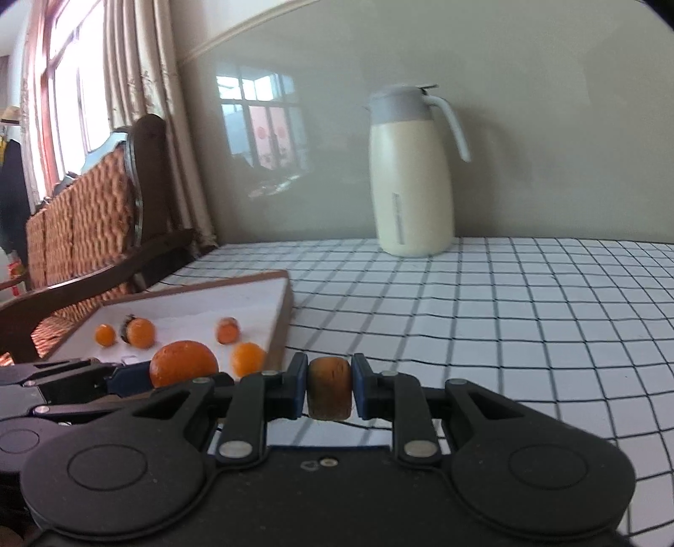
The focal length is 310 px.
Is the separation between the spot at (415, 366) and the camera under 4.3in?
No

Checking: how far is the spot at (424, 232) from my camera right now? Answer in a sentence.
From where the picture was taken, the spot at (424, 232) is about 18.5in away.

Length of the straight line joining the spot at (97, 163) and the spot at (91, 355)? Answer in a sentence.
Measured point to point, the spot at (97, 163) and the spot at (91, 355) are 27.1in apart.

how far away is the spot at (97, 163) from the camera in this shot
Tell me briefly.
The camera is separated from the spot at (97, 163) by 27.8in.

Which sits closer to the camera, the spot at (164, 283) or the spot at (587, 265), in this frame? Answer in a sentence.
The nearer to the camera, of the spot at (164, 283) and the spot at (587, 265), is the spot at (587, 265).

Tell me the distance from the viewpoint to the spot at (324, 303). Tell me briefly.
The depth at the spot at (324, 303) is 15.9in.

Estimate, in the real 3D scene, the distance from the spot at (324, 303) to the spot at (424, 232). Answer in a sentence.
As the crow flies, the spot at (324, 303) to the spot at (424, 232) is 7.8in.

